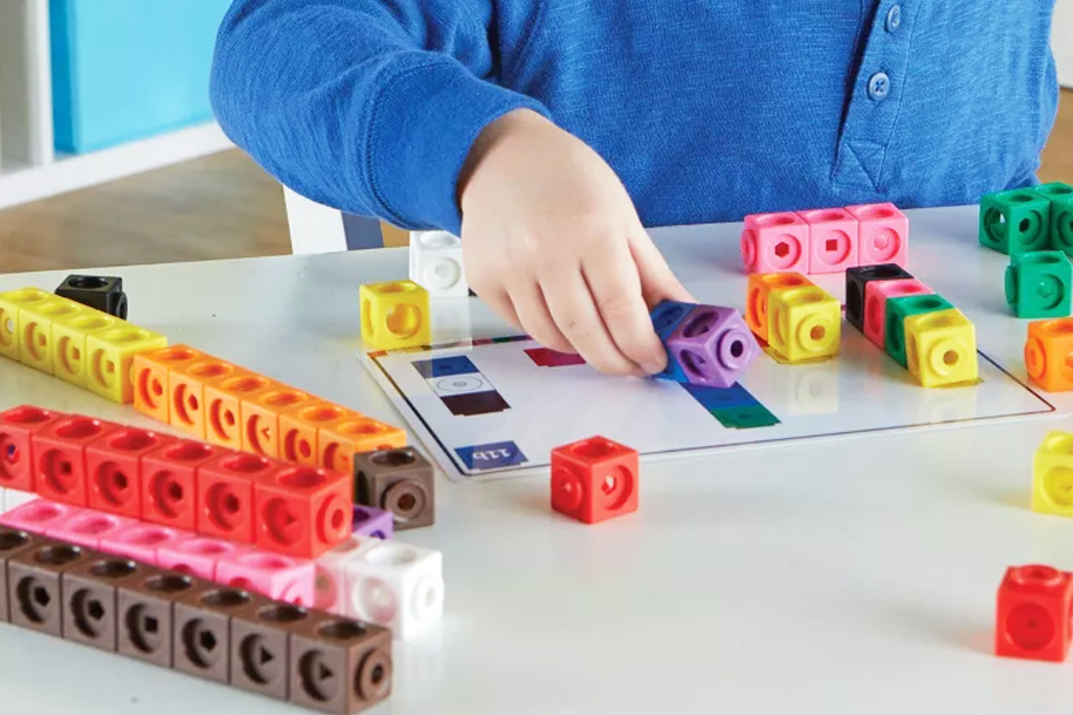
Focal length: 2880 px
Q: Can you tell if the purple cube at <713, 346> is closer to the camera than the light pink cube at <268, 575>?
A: no
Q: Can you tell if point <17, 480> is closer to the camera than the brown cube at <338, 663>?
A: no
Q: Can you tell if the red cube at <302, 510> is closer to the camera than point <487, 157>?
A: yes
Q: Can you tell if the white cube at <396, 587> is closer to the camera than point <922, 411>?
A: yes
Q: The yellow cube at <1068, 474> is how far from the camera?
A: 77.7 centimetres
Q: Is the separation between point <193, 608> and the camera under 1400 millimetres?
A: yes
